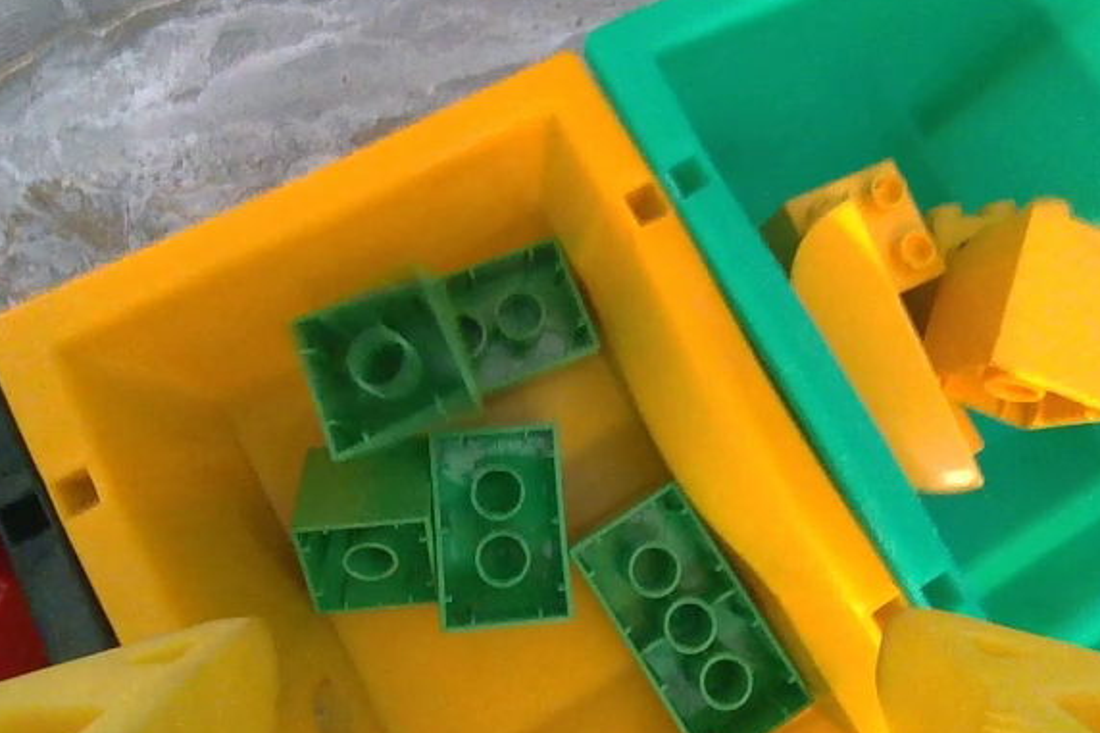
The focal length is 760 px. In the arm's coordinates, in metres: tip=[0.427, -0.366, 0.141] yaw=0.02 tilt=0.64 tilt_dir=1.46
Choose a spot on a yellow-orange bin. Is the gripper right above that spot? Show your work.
Yellow-orange bin: pixel (172, 295)
Where the gripper would land: (538, 585)
Offset right in the image ~ -0.069 m
Offset up in the image ~ 0.056 m
Image right, in the arm's axes = (cos(yaw), sin(yaw)) = (cos(0.02), sin(0.02)) = (1.000, 0.020)
Image up, in the arm's axes = (-sin(yaw), cos(yaw)) = (-0.020, 1.000)
Move = offset right * image right + offset up * image up = -0.069 * (1.000, 0.020) + 0.056 * (-0.020, 1.000) = (-0.070, 0.055) m
Target = tip + move = (0.427, -0.366) + (-0.070, 0.055) = (0.357, -0.311) m
Length of the move = sqrt((-0.070)**2 + 0.055**2) = 0.089 m
Lined up (within 0.02 m)? 0.089 >= 0.02, so no
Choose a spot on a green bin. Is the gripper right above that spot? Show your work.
Green bin: pixel (708, 25)
Where the gripper would land: (538, 585)
Offset right in the image ~ 0.030 m
Offset up in the image ~ 0.111 m
Image right, in the arm's axes = (cos(yaw), sin(yaw)) = (cos(0.02), sin(0.02)) = (1.000, 0.020)
Image up, in the arm's axes = (-sin(yaw), cos(yaw)) = (-0.020, 1.000)
Move = offset right * image right + offset up * image up = 0.030 * (1.000, 0.020) + 0.111 * (-0.020, 1.000) = (0.028, 0.112) m
Target = tip + move = (0.427, -0.366) + (0.028, 0.112) = (0.455, -0.254) m
Length of the move = sqrt(0.028**2 + 0.112**2) = 0.115 m
Lined up (within 0.02 m)? 0.115 >= 0.02, so no
